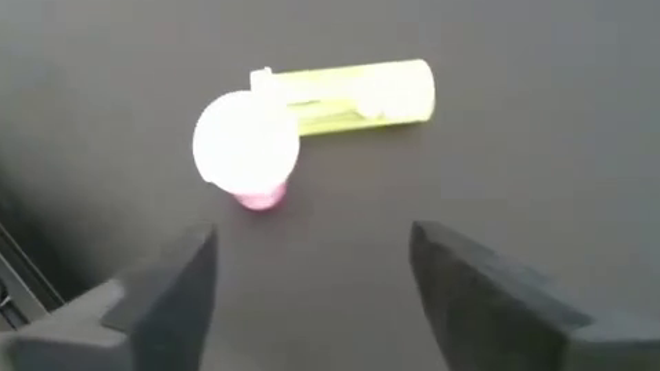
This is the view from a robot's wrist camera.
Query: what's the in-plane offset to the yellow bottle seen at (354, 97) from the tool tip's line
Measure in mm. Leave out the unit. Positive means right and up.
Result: (21, 23)
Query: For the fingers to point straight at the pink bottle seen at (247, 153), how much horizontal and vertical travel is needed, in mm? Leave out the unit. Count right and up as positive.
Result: (-15, 21)
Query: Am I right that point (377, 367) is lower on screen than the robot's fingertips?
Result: yes
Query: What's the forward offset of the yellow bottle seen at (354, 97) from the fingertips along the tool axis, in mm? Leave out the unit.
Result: 64
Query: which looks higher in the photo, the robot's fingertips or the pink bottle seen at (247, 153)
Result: the pink bottle seen at (247, 153)
